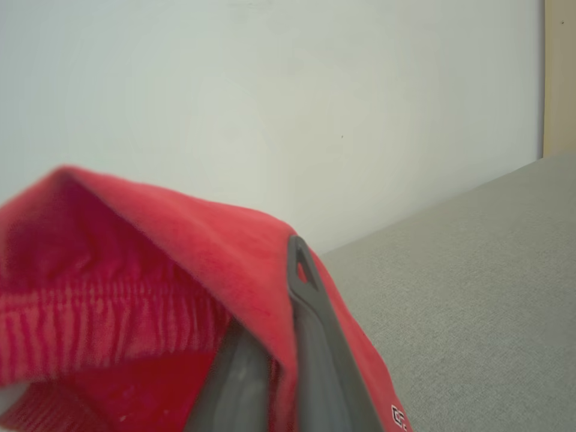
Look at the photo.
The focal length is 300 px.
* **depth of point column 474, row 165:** 84.9 cm.
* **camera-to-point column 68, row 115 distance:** 46.8 cm.
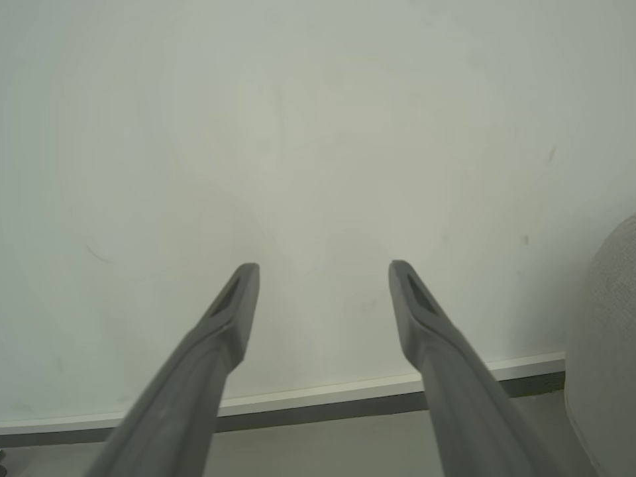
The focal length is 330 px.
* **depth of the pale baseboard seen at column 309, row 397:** 49.7 cm.
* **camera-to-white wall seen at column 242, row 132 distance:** 34.5 cm.
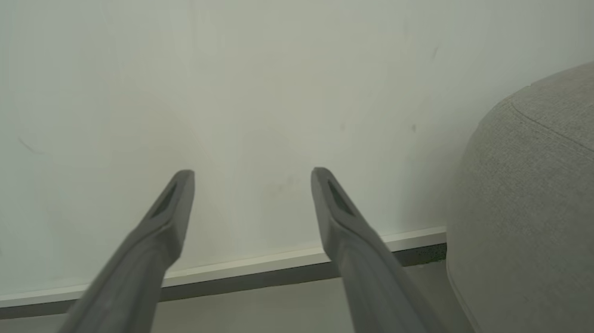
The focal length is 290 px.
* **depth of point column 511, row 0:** 31.3 cm.
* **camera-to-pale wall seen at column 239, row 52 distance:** 32.5 cm.
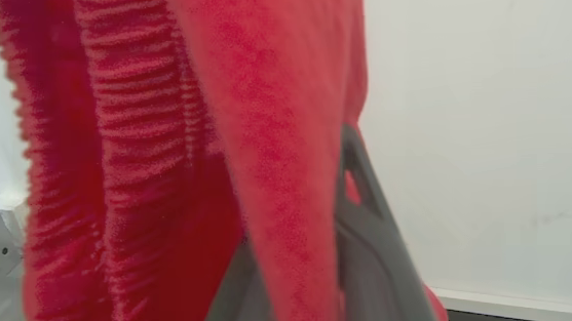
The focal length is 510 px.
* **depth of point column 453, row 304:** 71.5 cm.
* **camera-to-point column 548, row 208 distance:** 58.9 cm.
